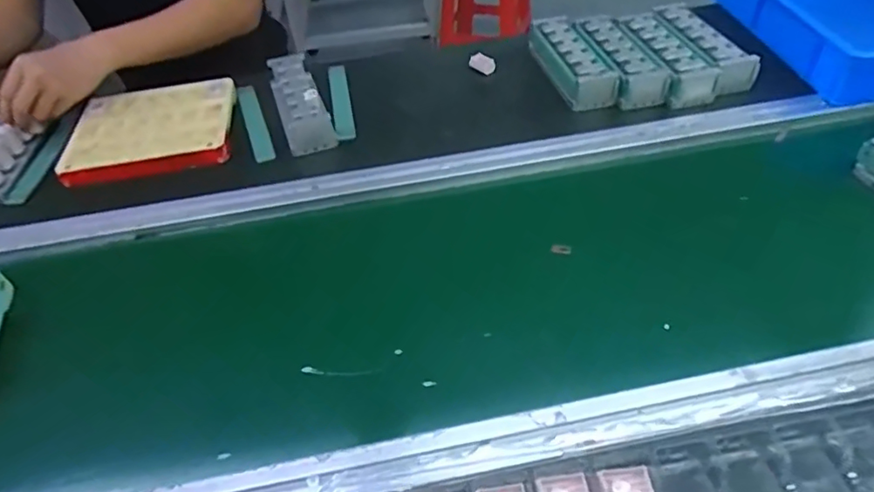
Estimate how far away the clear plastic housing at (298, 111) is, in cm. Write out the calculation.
Edges: (287, 55), (317, 152)
Actual size ≈ 13.7 cm
Size in pixels = √((317 − 287)² + (152 − 55)²) = 102 px
Focal length ≈ 570 px
Depth = focal length × actual size / size in pixels = 570 × 13.7 / 102 = 76.6 cm
